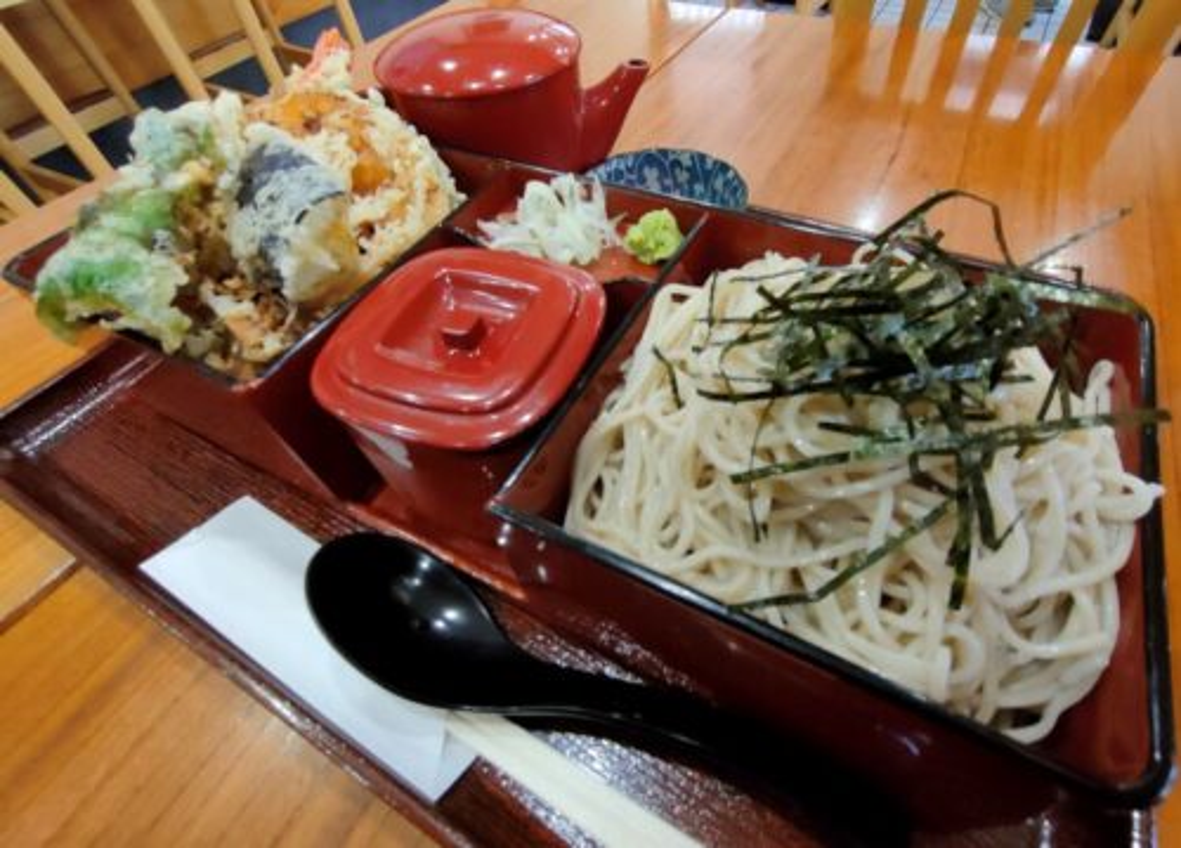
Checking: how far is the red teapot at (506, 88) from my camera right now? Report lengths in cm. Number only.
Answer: 34.8
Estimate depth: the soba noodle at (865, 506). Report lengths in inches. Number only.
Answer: 8.9
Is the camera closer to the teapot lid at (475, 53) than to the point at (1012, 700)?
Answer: no
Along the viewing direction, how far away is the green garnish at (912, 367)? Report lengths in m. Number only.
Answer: 0.220
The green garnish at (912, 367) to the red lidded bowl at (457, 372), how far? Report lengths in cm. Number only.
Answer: 13.8
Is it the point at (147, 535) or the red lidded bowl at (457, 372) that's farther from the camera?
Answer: point at (147, 535)
